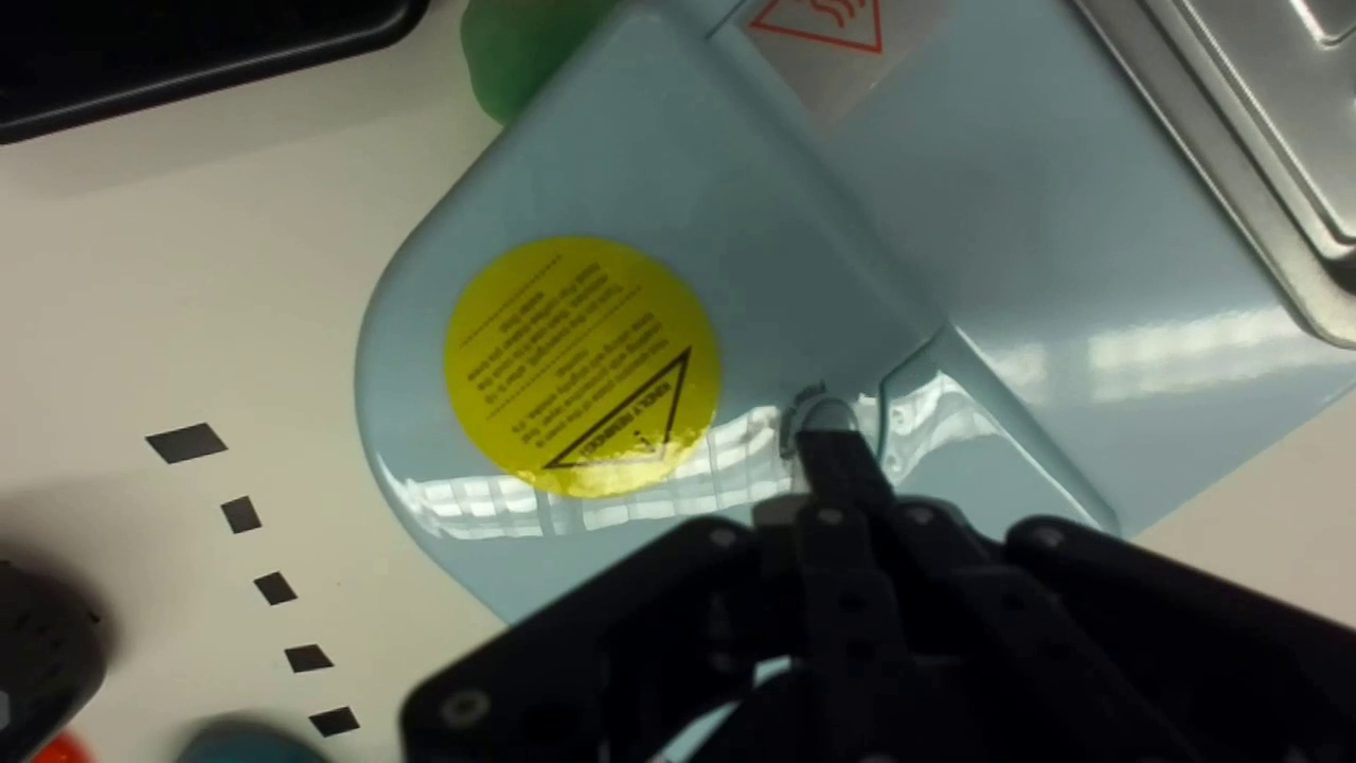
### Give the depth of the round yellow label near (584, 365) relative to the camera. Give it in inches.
7.1 in.

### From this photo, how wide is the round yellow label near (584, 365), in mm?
64 mm.

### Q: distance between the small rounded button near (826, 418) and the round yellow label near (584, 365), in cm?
5.7 cm.

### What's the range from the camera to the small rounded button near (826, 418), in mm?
179 mm.

